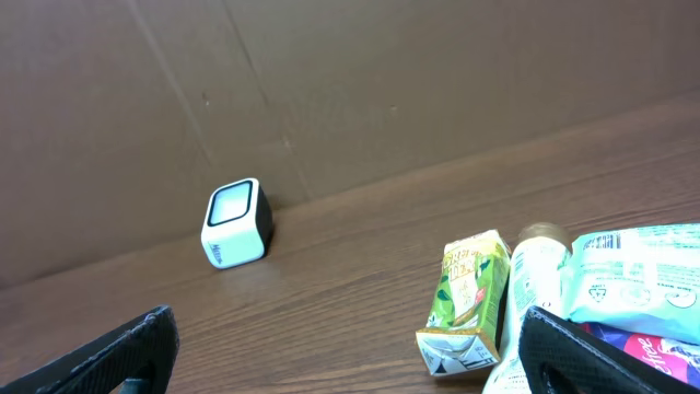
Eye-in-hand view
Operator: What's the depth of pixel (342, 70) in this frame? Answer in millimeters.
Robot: The depth is 557 millimeters.
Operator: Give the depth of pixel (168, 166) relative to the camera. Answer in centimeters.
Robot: Somewhere near 65.9 centimeters.
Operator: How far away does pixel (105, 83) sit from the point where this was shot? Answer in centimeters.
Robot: Maybe 60.1 centimeters.
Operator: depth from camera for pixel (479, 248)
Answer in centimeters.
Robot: 30.2 centimeters from the camera.
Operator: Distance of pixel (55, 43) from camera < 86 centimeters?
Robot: yes
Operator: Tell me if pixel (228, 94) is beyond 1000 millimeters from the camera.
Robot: no
